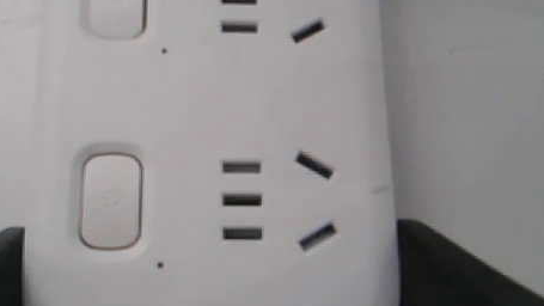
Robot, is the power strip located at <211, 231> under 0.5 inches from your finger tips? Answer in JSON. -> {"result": false}
